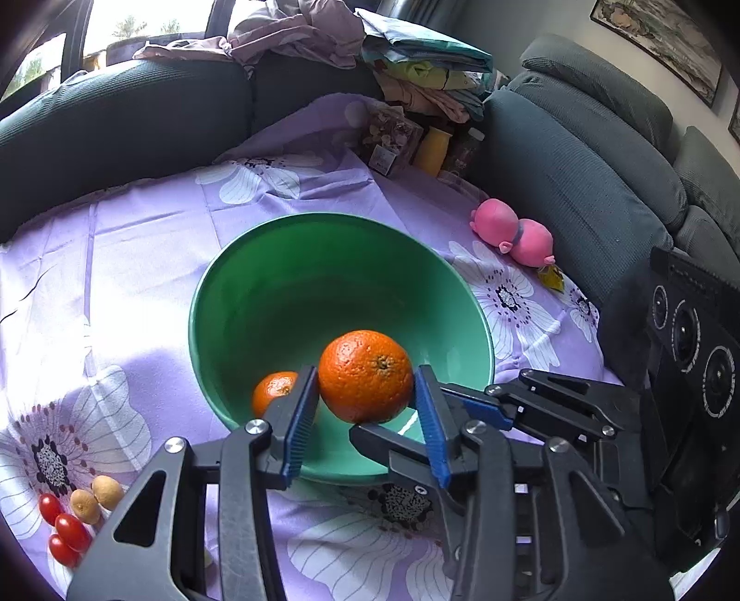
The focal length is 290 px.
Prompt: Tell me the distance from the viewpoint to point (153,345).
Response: 15.7cm.

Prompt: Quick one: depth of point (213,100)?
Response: 32.7cm.

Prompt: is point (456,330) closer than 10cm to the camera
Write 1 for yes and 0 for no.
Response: 0

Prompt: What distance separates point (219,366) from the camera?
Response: 16.6cm.

